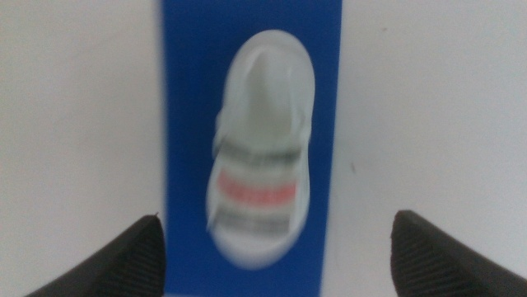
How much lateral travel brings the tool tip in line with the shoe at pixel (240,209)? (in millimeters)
18 millimeters left
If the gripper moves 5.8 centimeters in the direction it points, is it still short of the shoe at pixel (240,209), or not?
Yes
